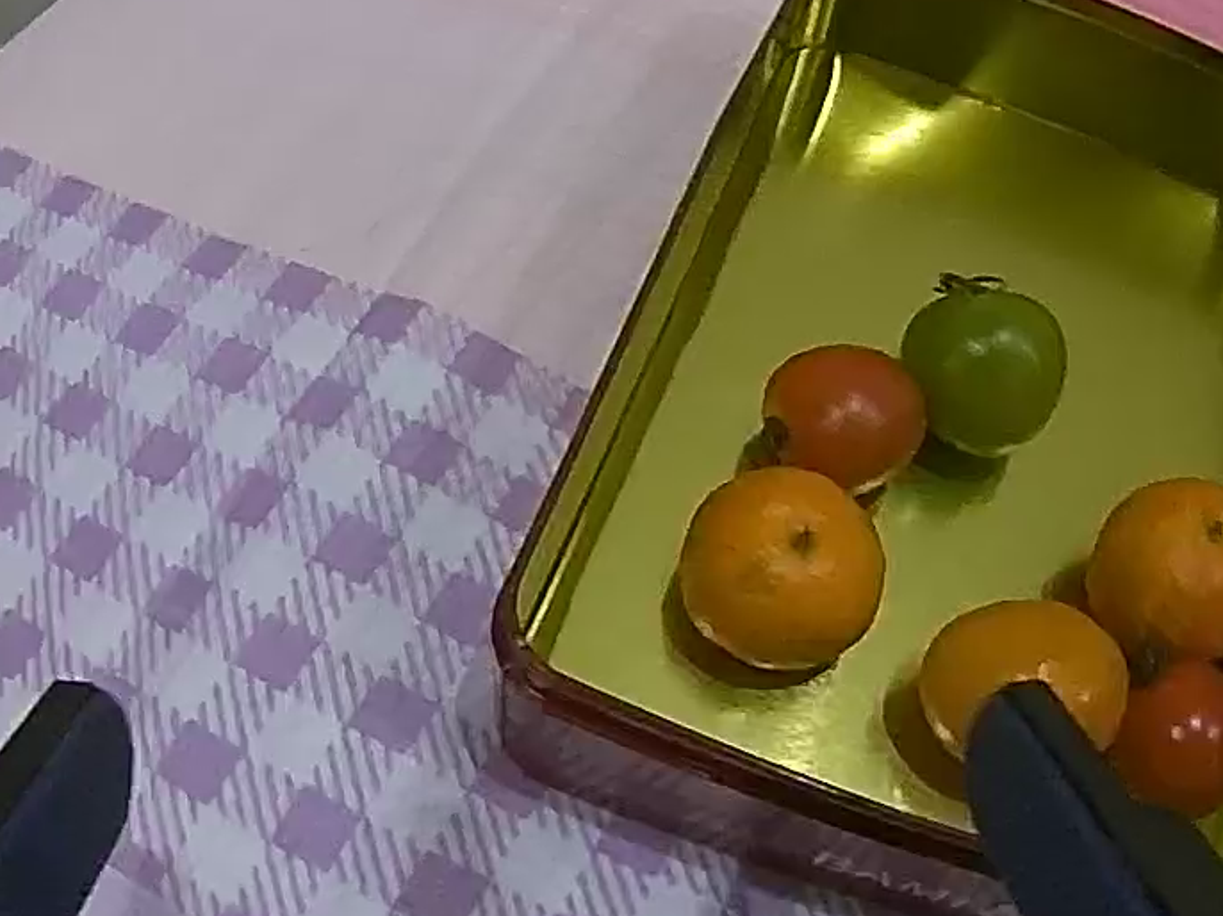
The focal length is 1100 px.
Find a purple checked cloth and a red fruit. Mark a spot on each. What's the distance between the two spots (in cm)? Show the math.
Purple checked cloth: at (25, 425), depth ≈ 23.2 cm
Red fruit: at (838, 408), depth ≈ 21.2 cm
Offset in the image plane ≈ 17.7 cm
Depth offset = 23.2 - 21.2 = 2.0 cm
Straight-line distance = √(offset in the image plane² + depth offset²) = √(17.7² + 2.0²) = 17.8 cm
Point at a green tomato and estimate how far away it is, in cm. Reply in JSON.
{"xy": [986, 353], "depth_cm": 21.8}
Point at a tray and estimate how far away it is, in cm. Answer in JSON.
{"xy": [927, 111], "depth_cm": 30.6}
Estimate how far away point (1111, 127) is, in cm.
29.6
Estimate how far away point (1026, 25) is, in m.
0.284
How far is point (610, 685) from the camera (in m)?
0.204
